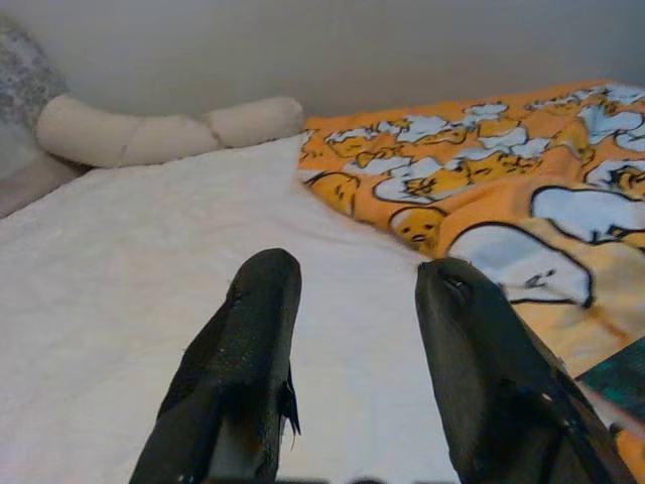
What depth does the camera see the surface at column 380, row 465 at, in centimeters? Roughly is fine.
Roughly 29 cm
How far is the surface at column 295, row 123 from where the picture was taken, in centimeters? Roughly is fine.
Roughly 118 cm
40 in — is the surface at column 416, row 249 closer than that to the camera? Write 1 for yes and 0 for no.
1
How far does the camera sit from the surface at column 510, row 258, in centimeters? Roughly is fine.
Roughly 40 cm
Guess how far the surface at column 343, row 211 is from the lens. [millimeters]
Roughly 669 mm
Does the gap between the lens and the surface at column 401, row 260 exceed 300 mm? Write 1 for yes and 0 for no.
1
